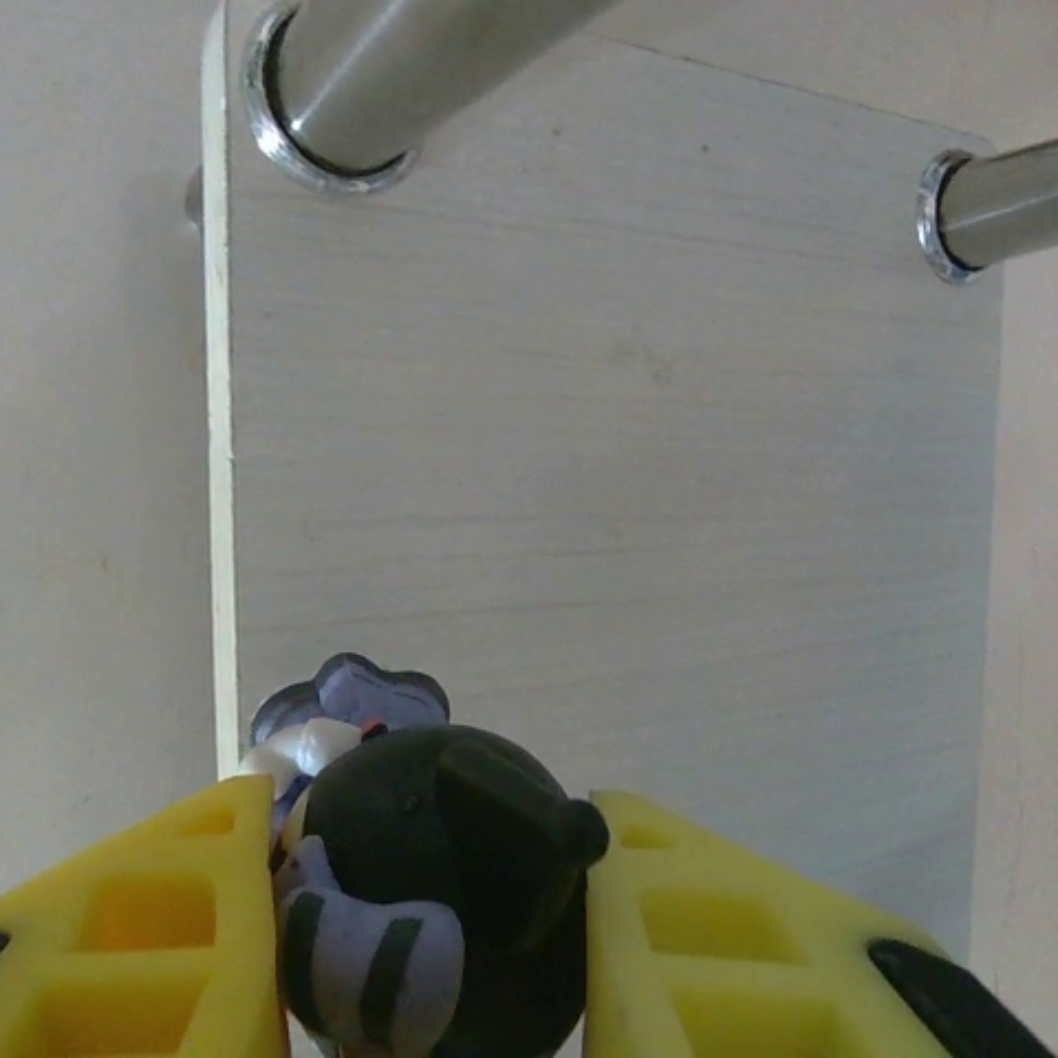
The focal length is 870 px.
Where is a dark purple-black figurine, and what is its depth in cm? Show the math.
Pixel: (433, 858)
Edge pixels: (274, 856), (600, 856)
Apparent size = 600 - 274 = 326 px
True size ≈ 2.9 cm
Distance = focal length * true size / apparent size = 870 * 2.9 / 326 = 7.7 cm
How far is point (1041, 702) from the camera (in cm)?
35.4
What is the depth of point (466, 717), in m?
0.157
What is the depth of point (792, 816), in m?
0.198
